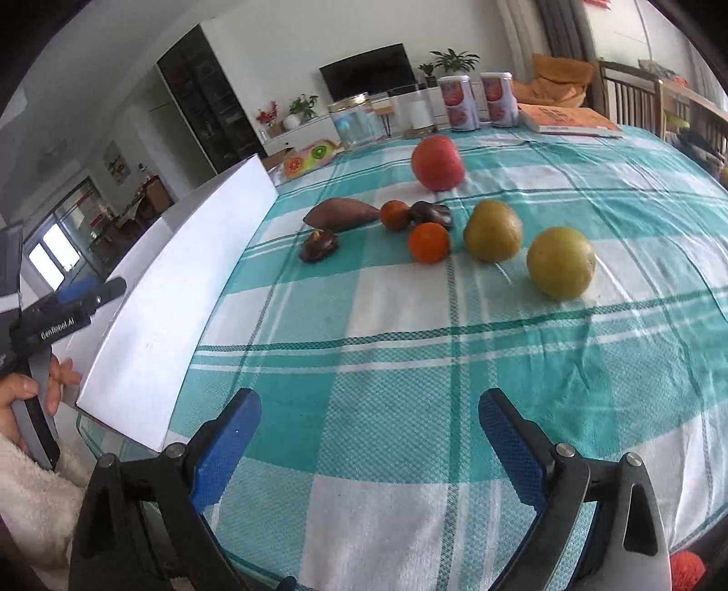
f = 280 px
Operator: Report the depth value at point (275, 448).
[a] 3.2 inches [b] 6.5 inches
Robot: b
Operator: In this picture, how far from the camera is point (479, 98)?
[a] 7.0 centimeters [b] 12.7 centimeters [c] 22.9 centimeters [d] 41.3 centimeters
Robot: d
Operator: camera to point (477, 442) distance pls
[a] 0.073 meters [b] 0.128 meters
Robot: b
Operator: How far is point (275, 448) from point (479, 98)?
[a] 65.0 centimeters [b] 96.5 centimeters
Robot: a
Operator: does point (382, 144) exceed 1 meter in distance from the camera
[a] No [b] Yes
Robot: a
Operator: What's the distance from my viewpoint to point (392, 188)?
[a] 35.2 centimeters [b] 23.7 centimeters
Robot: a
